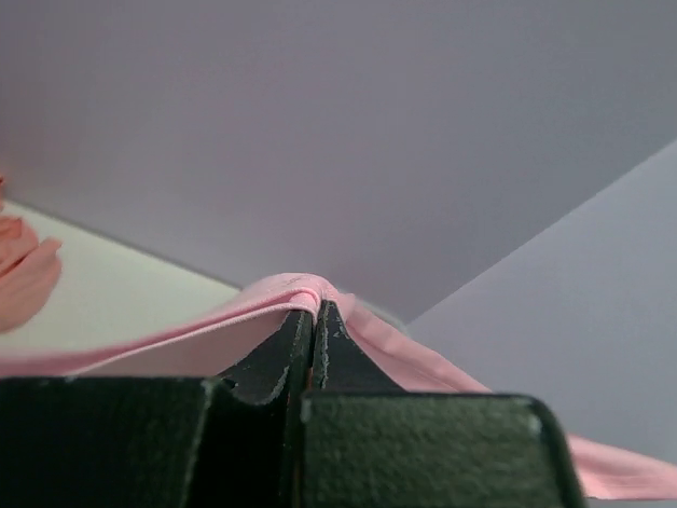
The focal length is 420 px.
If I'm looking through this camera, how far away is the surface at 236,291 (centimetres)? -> 91.2
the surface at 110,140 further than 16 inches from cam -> Yep
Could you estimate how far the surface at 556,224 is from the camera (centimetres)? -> 98.9
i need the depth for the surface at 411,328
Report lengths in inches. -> 47.0
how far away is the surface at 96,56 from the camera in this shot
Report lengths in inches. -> 21.7
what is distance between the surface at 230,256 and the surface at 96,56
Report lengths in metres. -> 0.443
